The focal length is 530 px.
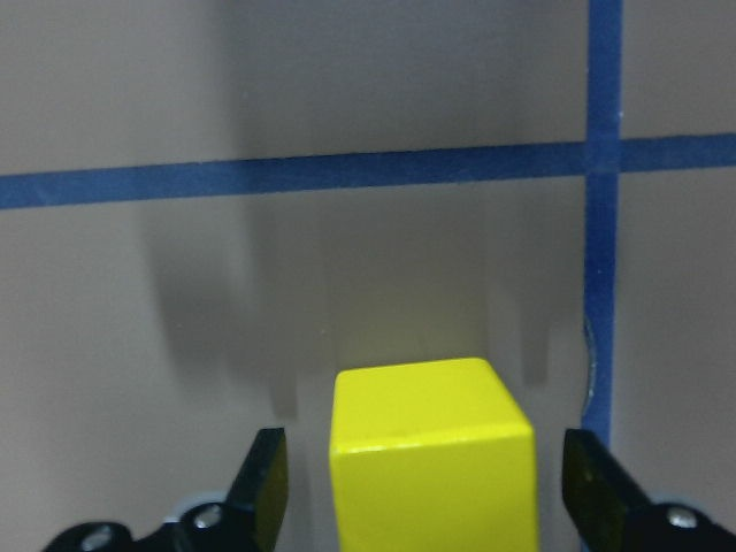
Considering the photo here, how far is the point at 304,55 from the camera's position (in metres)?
0.16

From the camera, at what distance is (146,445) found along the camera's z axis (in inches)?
7.02

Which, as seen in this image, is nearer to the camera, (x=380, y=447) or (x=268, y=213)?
(x=380, y=447)

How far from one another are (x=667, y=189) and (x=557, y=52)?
0.05 metres

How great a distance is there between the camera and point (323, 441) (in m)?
0.18

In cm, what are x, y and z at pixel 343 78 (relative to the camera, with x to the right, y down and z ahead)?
(-0.8, -5.9, 15.7)

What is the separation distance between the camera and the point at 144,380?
0.17 metres

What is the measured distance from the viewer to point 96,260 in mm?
165

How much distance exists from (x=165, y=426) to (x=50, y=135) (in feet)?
0.32

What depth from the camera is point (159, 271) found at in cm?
16.7

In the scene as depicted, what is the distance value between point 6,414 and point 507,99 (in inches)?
7.44

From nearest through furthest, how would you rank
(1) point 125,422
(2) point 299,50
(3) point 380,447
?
(3) point 380,447
(2) point 299,50
(1) point 125,422

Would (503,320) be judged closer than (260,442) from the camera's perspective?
No

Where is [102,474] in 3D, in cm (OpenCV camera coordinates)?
(-9.1, 6.6, 18.0)

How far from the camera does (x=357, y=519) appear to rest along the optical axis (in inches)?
5.11

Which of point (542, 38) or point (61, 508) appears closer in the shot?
point (542, 38)

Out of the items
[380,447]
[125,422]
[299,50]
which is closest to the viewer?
[380,447]

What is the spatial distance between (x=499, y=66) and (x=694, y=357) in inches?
4.44

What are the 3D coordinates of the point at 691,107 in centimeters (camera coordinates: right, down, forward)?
(9.7, -5.2, 16.0)

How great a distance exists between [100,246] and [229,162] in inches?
1.89

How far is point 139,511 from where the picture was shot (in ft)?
0.60

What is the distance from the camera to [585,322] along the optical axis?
0.565 feet
